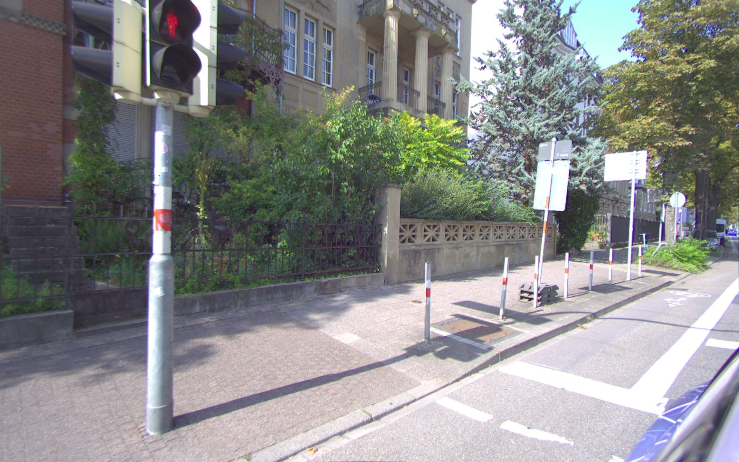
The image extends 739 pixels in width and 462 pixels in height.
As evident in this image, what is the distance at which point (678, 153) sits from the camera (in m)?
16.3

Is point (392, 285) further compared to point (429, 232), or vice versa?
point (429, 232)

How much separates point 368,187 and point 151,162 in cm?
462

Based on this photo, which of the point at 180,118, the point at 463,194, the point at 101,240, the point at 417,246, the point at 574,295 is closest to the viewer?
the point at 180,118

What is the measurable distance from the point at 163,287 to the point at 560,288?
792 cm

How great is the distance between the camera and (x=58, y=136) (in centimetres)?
858

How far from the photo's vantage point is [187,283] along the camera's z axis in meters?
5.14

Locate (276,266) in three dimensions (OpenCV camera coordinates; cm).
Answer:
(-149, 66, 645)

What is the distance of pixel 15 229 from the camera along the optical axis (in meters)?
6.36

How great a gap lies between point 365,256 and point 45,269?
5.39 m

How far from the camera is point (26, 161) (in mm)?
8181

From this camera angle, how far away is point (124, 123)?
387 inches

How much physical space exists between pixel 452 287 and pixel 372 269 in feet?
5.52

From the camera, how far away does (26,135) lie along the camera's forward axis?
8161 millimetres

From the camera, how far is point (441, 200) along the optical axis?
908cm

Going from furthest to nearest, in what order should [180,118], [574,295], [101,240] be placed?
[574,295]
[101,240]
[180,118]

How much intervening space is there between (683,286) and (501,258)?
15.4ft

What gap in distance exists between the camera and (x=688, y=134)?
55.6 ft

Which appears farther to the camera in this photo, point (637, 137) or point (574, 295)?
point (637, 137)

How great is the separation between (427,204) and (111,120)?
26.9 ft

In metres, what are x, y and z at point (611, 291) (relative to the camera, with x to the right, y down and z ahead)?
(5.47, 1.39, 8.47)

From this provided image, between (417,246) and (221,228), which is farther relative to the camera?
(221,228)

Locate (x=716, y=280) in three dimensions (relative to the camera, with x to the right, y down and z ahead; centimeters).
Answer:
(1042, 155, 1131)
